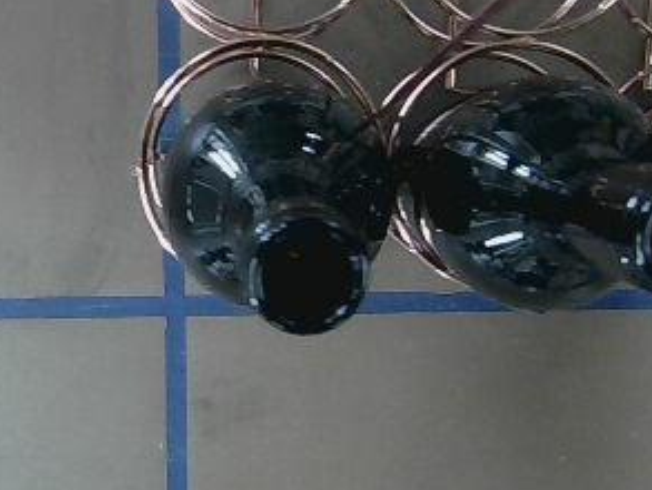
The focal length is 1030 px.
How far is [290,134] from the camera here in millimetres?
302

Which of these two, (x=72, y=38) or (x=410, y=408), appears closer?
(x=72, y=38)

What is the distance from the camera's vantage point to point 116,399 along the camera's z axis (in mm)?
474

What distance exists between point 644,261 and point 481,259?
0.086 m

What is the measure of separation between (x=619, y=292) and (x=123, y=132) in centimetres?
23.9

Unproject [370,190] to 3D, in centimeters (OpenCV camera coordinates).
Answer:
(1.3, -1.6, 30.4)

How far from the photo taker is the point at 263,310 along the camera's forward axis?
0.734ft

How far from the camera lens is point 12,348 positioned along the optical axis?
467mm

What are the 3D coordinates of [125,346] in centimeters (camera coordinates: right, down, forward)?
(-9.3, 4.7, 47.2)

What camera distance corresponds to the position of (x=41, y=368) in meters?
0.469

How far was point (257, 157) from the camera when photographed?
0.297m

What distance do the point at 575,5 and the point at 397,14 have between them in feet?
0.254

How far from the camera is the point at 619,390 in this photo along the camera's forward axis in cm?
49.5

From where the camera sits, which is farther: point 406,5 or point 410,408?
point 410,408

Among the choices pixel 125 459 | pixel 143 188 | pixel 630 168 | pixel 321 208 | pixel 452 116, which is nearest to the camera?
pixel 321 208

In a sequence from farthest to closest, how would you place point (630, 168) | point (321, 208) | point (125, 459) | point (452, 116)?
1. point (125, 459)
2. point (452, 116)
3. point (630, 168)
4. point (321, 208)

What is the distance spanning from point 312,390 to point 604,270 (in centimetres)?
22.2

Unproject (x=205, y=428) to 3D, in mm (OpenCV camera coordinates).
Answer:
(-57, 87, 480)

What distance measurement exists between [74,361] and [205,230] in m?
0.194

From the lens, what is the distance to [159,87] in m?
0.460

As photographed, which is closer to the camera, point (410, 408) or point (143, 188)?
point (143, 188)

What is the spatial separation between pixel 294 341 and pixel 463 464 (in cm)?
10.0

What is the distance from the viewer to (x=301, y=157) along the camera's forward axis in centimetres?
29.6
